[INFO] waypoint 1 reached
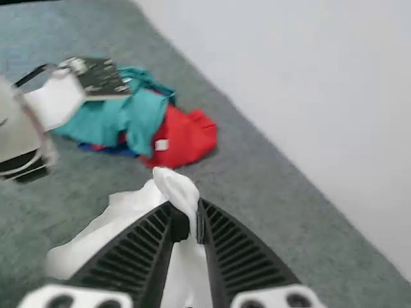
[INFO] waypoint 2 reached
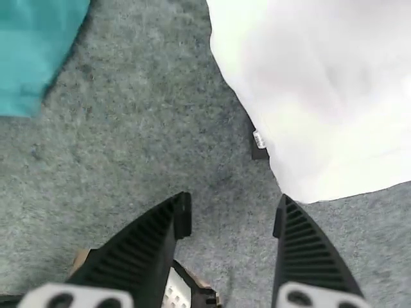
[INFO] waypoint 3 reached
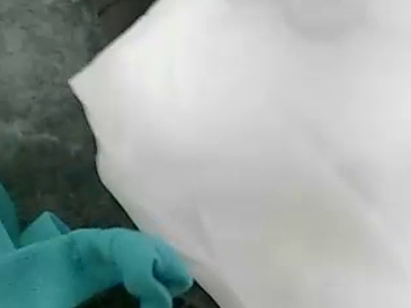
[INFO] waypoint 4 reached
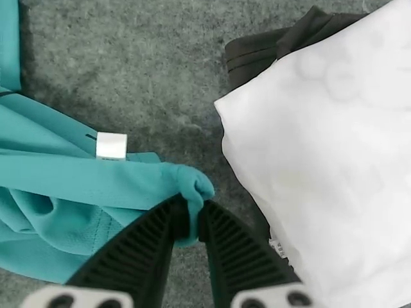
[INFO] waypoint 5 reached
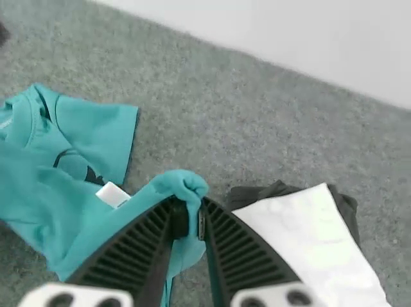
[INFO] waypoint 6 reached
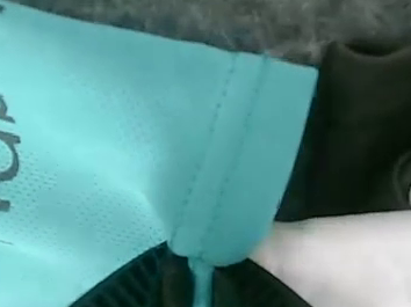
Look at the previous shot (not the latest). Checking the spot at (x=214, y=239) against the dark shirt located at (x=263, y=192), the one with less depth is the spot at (x=214, y=239).
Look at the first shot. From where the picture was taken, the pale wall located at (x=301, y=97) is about 0.529 meters away.
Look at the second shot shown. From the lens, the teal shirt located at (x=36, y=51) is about 0.196 meters away.
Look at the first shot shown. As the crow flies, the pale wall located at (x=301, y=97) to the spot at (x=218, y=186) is 0.225 meters.
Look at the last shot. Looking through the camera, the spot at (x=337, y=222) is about 0.114 meters away.
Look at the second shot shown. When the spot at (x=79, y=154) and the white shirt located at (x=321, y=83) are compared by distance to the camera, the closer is the white shirt located at (x=321, y=83).
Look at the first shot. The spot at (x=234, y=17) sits 0.559 meters from the camera.
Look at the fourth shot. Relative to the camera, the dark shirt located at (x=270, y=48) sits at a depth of 0.200 meters.
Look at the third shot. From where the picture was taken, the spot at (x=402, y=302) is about 0.167 meters away.
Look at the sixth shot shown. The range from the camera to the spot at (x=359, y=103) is 0.121 meters.
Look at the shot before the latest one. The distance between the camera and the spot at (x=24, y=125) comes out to 0.322 meters.
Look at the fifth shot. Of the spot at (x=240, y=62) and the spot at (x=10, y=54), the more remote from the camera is the spot at (x=240, y=62).
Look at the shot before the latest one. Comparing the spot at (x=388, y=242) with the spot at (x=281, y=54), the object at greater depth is the spot at (x=281, y=54).
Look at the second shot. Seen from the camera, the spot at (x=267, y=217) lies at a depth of 0.248 meters.
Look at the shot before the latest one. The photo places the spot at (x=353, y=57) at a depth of 0.470 meters.
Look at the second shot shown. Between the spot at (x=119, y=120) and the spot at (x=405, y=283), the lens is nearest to the spot at (x=119, y=120).
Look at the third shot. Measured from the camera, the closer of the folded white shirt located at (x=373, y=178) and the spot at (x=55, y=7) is the folded white shirt located at (x=373, y=178).
